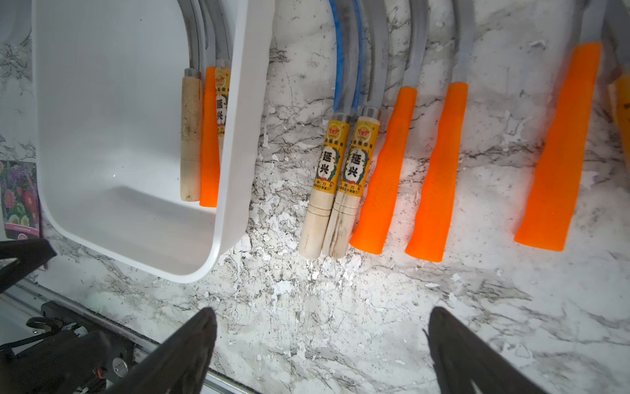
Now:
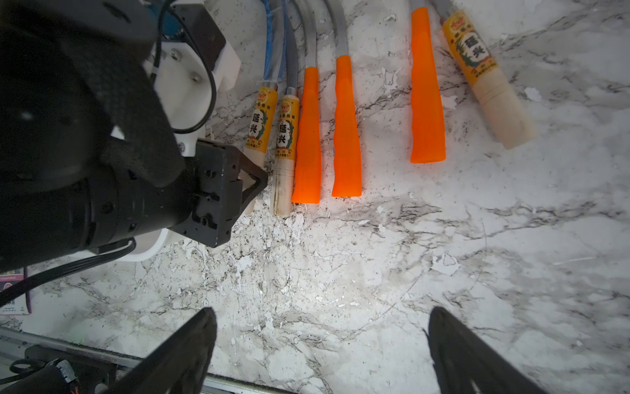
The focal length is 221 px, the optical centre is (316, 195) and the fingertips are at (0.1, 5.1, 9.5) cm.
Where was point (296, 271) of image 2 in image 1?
[341, 313]
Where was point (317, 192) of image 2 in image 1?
[384, 239]
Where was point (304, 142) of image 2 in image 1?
[379, 180]
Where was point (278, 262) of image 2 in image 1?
[322, 298]
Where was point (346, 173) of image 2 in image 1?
[429, 236]
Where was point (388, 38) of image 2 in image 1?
[526, 72]
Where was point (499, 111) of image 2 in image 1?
out of view
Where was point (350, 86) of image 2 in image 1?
[459, 127]
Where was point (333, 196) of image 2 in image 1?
[405, 252]
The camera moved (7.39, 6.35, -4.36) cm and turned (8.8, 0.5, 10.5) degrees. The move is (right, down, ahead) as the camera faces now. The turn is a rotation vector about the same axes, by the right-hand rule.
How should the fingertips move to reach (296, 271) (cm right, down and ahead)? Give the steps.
Same point in image 1: (341, 313)
Lens distortion: small
Corrected for the turn = (341, 313) rotated by (-8.8, -0.5, -10.5) degrees = (368, 353)
Shift in y = 353 − 271 = 82 px
Pixels from centre = 353 − 195 = 158 px
Depth = (focal length × move down − pixels from centre × move ahead) / shift = (221 × 6.35 − 158 × (-4.36)) / 82 = (1403.35 − (-688.88)) / 82 = 2092.23 / 82 = 25.5 cm
Right of the camera ≈ -2.3 cm
Down from the camera ≈ 8.2 cm
From the fingertips = (right, down, depth) − fingertips = (-2.3, 8.2, 25.5) − (0.1, 5.1, 9.5) = (-2.4, 3.1, 16.0) cm
Between the fingers? no
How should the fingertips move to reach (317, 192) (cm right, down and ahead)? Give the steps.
Same point in image 1: (384, 239)
Lens distortion: small
Corrected for the turn = (384, 239) rotated by (-8.8, -0.5, -10.5) degrees = (395, 262)
Shift in x = 395 − 317 = 78 px
Pixels from centre = 395 − 316 = 79 px
Depth = (focal length × move right − pixels from centre × move ahead) / shift = (221 × 7.39 − 79 × (-4.36)) / 78 = (1633.19 − (-344.44)) / 78 = 1977.63 / 78 = 25.4 cm
Right of the camera = (x − centre x) × depth / focal length = (317 − 316) × 25.4 / 221 = 0.1 cm
Down from the camera = (y − centre y) × depth / focal length = (192 − 195) × 25.4 / 221 = -0.3 cm
From the fingertips = (right, down, depth) − fingertips = (0.1, -0.3, 25.4) − (0.1, 5.1, 9.5) = (0.0, -5.4, 15.9) cm
Between the fingers? no
